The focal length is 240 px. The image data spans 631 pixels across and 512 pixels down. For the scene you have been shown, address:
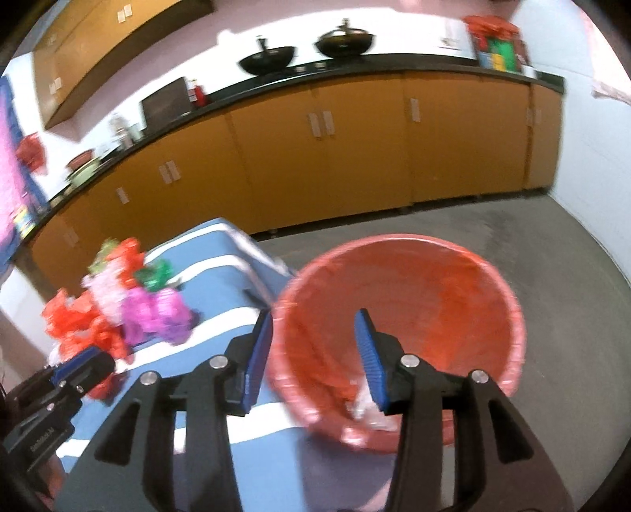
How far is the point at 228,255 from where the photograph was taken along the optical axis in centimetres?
39.6

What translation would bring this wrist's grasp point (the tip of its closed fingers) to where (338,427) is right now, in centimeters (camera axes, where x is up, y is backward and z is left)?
(-10.0, -3.0, -1.8)

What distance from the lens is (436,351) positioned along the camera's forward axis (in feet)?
1.181

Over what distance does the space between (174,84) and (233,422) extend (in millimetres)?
1813

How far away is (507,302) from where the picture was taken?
0.666 ft

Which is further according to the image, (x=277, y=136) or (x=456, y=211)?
(x=456, y=211)

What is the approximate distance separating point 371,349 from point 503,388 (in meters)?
0.171

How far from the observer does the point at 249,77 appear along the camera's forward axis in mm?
1162

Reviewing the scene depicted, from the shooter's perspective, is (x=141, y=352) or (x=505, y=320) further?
(x=141, y=352)

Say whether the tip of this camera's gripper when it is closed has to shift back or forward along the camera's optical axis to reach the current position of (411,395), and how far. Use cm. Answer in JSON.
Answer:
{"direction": "back", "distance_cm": 6.7}

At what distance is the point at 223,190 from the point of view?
1.095m

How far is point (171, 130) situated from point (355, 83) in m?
0.840

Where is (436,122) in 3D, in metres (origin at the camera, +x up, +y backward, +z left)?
(0.604, -0.863, -0.547)

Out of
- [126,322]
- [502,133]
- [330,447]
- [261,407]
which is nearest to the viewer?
[330,447]

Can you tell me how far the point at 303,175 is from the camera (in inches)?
41.75

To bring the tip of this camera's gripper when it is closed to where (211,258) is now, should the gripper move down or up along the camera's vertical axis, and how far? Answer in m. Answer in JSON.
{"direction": "up", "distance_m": 0.035}

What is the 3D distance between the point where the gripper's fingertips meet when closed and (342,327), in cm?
25.0

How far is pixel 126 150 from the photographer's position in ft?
2.922

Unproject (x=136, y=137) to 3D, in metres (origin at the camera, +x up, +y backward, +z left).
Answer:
(0.836, -1.194, 1.239)

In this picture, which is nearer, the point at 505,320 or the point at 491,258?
the point at 505,320

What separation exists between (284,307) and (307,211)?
95.5 cm

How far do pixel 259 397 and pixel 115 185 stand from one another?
1.476 m

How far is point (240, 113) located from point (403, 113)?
0.693m

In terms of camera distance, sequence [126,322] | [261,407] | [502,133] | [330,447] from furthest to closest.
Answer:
[502,133], [126,322], [261,407], [330,447]

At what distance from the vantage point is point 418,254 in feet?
1.074

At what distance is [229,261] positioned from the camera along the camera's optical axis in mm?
378

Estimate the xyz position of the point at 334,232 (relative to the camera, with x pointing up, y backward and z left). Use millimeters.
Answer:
(124, -1223, -101)
